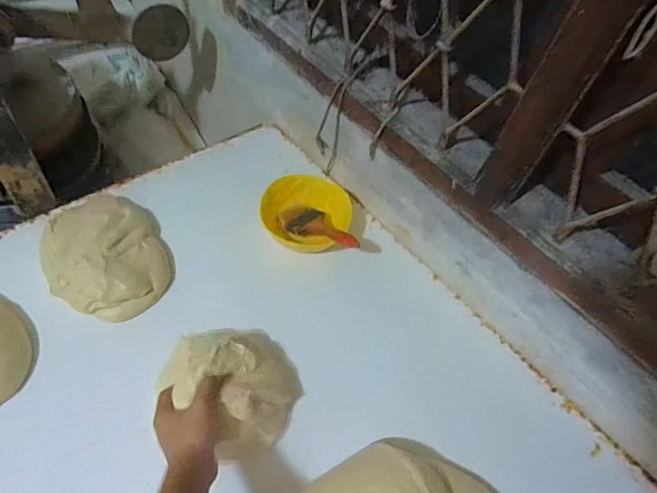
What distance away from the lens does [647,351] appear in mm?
587

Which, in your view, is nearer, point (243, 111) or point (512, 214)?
point (512, 214)

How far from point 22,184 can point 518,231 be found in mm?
775

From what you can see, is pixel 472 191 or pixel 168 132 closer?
pixel 472 191

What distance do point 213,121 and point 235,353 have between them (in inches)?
31.71

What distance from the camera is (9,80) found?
76.4 cm

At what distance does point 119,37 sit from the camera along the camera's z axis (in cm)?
86.0

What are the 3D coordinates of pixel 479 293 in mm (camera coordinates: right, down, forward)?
(256, 81, 780)

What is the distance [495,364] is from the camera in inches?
30.38

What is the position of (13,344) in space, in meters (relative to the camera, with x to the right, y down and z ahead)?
(-0.429, 0.134, 0.626)

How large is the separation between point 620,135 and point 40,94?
0.941 metres

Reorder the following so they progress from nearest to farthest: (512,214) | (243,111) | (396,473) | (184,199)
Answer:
1. (396,473)
2. (512,214)
3. (184,199)
4. (243,111)

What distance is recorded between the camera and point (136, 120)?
1258mm

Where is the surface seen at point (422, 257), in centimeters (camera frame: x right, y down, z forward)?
(17.3, 2.0, 84.6)

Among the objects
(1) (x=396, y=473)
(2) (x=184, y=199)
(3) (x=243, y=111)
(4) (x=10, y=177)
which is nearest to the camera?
(1) (x=396, y=473)

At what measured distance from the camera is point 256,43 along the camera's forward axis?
3.042 ft

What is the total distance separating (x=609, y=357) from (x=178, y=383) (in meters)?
0.586

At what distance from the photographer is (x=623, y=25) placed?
1.468 ft

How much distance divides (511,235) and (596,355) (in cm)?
20.8

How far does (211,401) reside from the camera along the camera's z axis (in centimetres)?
56.3

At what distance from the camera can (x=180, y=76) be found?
1.293 meters

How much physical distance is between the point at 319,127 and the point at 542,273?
485mm

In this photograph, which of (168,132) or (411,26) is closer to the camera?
(411,26)
